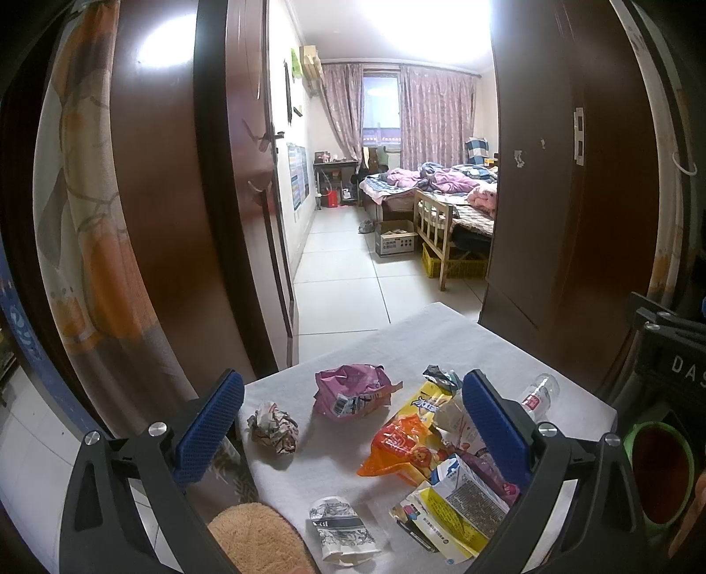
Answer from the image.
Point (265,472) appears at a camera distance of thirty-one centimetres.
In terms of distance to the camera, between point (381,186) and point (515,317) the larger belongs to point (381,186).
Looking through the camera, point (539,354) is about seventy-nine centimetres away.
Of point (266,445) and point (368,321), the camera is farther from point (368,321).
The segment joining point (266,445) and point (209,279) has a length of twenty-eight centimetres.
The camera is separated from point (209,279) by forty-one centimetres.
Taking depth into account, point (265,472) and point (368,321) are one hundred eleven centimetres apart.
